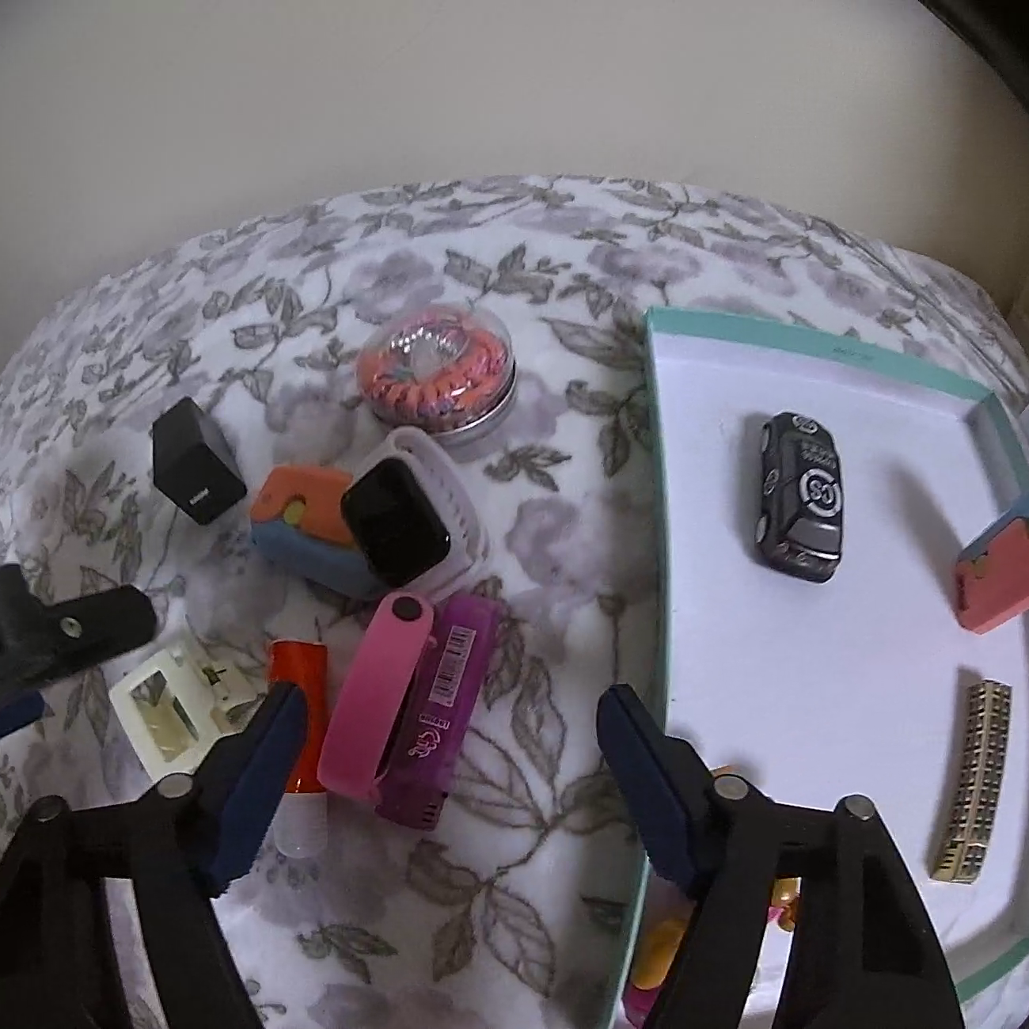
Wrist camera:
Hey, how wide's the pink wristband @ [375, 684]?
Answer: 0.6 inches or so.
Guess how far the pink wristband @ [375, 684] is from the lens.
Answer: Roughly 4.8 inches from the viewpoint.
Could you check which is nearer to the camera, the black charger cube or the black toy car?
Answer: The black toy car is closest.
